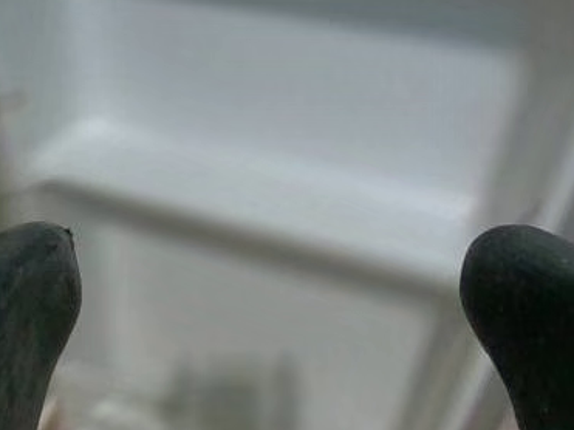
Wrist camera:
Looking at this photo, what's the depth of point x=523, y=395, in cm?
9.3 cm.

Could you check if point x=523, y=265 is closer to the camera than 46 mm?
No.

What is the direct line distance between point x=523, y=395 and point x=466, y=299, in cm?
2.1 cm.

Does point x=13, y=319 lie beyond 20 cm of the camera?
No.

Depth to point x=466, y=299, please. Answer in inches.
4.4 in.

